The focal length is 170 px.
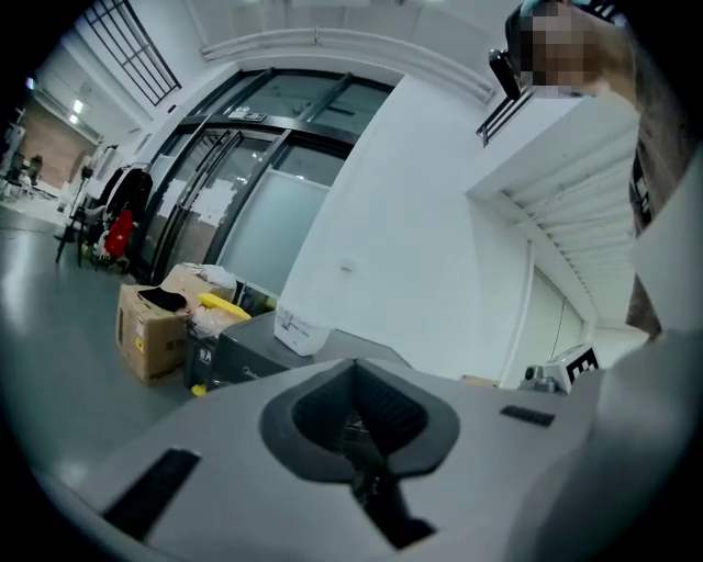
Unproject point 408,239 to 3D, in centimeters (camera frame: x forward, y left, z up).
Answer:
(126.2, -44.1, 32.1)

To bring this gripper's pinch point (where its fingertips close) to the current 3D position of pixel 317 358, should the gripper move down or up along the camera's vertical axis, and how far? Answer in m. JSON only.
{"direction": "down", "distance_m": 0.145}

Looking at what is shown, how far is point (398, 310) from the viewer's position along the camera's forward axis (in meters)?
1.210

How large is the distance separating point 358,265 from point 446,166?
1393mm

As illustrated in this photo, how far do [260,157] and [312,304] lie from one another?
6.168ft

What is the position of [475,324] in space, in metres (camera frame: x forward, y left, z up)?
(1.270, -1.105, -0.402)

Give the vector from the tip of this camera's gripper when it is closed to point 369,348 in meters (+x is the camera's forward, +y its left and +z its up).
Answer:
(0.546, -0.063, -0.232)

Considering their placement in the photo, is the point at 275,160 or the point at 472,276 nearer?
the point at 472,276

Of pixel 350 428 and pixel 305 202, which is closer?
pixel 350 428

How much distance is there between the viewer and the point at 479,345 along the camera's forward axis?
1.265 metres

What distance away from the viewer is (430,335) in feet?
3.987

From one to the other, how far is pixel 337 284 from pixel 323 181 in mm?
1229

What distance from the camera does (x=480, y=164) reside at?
3.940 feet

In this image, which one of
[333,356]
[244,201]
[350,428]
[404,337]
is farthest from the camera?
[244,201]

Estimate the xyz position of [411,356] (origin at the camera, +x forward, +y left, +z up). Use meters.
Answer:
(1.186, -0.458, -0.597)

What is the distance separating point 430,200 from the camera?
4.286ft

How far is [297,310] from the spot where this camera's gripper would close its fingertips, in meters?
0.311

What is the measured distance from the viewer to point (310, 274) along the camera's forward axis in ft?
3.873

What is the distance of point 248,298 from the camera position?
61.05 inches

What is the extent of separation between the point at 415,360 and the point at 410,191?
4.642ft

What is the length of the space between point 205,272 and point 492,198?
2.813 meters

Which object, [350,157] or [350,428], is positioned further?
[350,157]

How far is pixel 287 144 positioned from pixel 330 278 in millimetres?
1842

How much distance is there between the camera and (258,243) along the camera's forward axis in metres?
1.495

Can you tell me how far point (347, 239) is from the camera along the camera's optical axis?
1.226 m

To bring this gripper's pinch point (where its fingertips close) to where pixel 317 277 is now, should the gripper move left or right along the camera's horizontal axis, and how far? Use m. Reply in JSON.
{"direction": "left", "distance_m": 0.260}

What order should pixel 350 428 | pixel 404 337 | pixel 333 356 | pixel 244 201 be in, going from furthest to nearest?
pixel 244 201 → pixel 404 337 → pixel 333 356 → pixel 350 428
